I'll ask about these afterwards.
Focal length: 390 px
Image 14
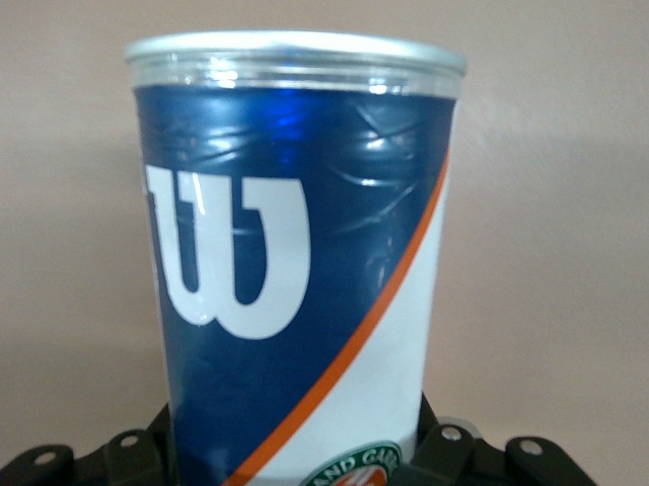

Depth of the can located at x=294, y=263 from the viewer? 3.0 inches
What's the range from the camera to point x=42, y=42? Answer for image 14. 10.5 inches
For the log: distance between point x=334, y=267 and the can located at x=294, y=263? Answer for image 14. 0.3 inches
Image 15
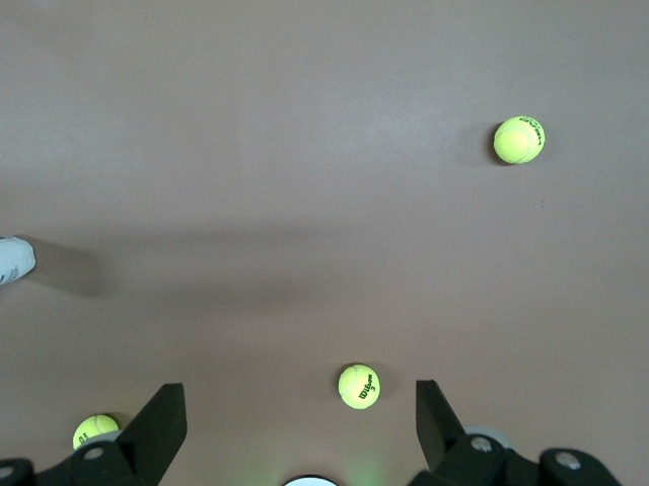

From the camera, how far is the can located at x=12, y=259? 23.1 inches
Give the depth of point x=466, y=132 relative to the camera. 23.5 inches
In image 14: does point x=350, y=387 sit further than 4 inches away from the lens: no
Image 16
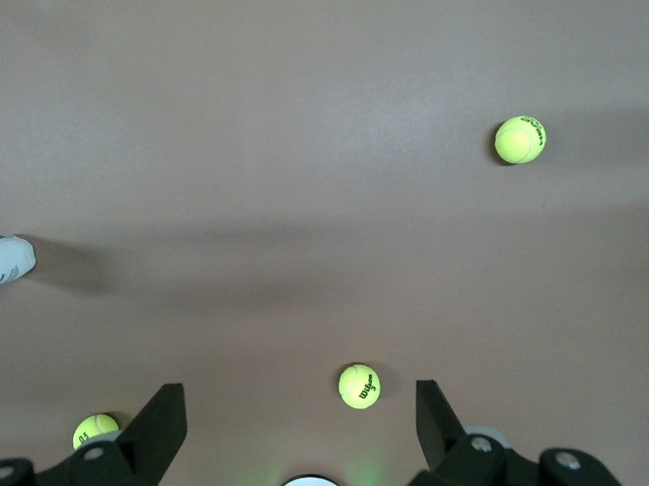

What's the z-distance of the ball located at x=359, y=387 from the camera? 24.4 inches
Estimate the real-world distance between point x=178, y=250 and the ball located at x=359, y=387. 14.4 inches
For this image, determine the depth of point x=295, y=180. 24.2 inches
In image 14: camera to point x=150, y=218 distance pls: 3.5 inches
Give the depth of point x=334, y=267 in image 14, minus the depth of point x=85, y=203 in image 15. -21.7 inches
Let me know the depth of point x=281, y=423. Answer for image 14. 3.4 inches
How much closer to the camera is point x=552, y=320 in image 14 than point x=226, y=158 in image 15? 12.5 inches
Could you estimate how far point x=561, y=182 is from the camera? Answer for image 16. 23.9 inches
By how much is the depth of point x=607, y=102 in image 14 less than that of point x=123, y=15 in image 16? 12.5 inches
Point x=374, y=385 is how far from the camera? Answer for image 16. 24.8 inches
